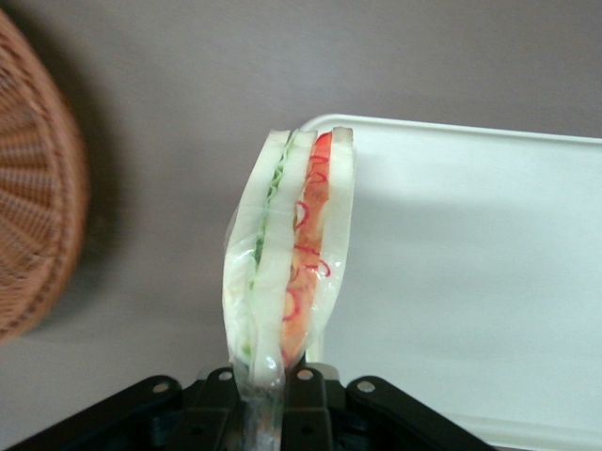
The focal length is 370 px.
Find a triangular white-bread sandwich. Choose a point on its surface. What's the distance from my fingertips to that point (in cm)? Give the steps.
Where the fingertips would meet: pixel (276, 347), depth ≈ 16.3 cm
Triangular white-bread sandwich: pixel (287, 272), depth ≈ 14.0 cm
Forward = object depth − fingertip depth = 14.0 − 16.3 = -2.3 cm
Right of the fingertips ≈ 0.6 cm
Down from the fingertips ≈ -3.6 cm
Straight-line distance = √(forward² + right² + down²) = √((-2.3)² + 0.6² + (-3.6)²) = 4.3 cm
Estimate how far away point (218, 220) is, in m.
0.295
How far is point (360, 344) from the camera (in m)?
0.314
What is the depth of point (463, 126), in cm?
26.4
